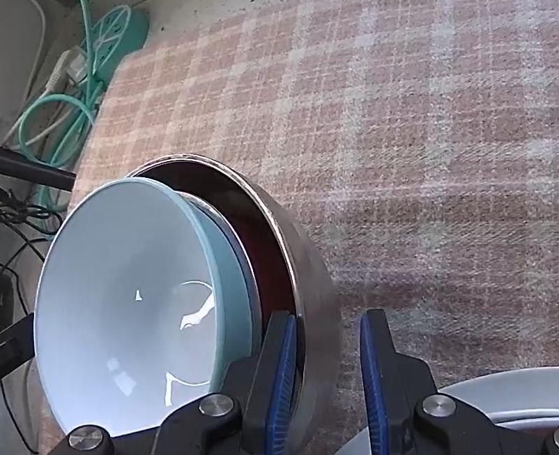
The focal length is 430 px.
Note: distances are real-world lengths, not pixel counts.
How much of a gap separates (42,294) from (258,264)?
0.108m

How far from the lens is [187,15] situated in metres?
0.414

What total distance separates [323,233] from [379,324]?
0.103m

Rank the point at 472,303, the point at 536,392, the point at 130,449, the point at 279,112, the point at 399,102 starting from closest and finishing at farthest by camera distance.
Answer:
the point at 130,449 < the point at 536,392 < the point at 472,303 < the point at 399,102 < the point at 279,112

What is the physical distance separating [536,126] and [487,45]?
0.055 meters

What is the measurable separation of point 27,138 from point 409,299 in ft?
1.382

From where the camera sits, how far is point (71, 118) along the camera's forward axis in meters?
0.456

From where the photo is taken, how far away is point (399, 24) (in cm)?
22.5

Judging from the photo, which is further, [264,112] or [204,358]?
[264,112]

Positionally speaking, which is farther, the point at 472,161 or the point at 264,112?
the point at 264,112

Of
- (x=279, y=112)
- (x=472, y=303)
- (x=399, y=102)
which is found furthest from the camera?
(x=279, y=112)

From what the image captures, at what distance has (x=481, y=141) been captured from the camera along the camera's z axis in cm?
18.1

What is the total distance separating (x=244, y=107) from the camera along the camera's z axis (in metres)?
0.270

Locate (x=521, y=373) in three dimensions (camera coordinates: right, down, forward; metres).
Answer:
(0.080, 0.050, 0.123)

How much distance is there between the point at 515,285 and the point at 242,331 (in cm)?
11.0

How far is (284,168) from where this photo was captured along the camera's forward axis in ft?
0.775

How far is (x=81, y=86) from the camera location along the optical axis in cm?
43.8

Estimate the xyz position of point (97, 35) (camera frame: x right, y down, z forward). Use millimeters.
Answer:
(-234, -234, 466)

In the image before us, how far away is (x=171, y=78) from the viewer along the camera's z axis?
0.332 m

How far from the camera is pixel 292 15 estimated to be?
275mm

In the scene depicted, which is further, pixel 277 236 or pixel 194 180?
pixel 194 180

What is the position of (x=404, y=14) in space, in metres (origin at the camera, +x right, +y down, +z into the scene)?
(0.072, -0.126, 0.225)

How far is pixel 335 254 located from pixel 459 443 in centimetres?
14.2
